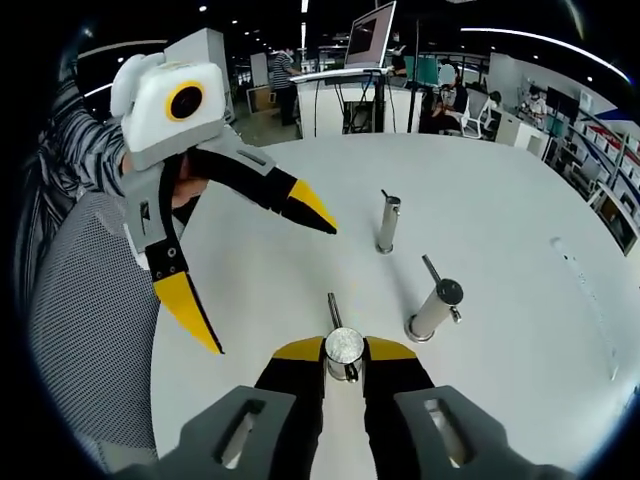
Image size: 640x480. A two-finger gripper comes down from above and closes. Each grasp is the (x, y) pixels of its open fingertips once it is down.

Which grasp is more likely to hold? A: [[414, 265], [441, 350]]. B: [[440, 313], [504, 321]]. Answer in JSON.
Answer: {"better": "A", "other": "finger_hits_object"}

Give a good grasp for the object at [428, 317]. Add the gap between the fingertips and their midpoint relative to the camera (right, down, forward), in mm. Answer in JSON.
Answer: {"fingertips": [[393, 299], [469, 312]], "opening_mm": 62, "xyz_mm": [72, 45, 137]}

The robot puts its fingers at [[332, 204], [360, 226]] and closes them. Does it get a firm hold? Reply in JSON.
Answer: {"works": false, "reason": "misses"}

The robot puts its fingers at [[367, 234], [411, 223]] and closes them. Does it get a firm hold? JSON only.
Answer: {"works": true}

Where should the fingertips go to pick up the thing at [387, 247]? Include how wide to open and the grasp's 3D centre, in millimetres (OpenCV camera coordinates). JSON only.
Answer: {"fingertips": [[372, 233], [400, 217]], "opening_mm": 40, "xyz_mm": [52, -19, 200]}

